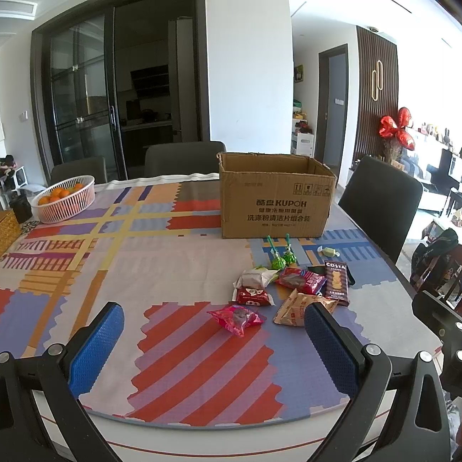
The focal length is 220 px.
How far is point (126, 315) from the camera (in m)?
0.309
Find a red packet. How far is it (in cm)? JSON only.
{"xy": [252, 297], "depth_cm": 31.3}
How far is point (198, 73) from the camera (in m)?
1.175
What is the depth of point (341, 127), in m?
2.866
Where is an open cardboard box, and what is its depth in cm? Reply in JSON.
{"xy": [275, 199], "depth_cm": 40.1}
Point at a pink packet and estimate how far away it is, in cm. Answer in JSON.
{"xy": [236, 319], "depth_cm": 26.0}
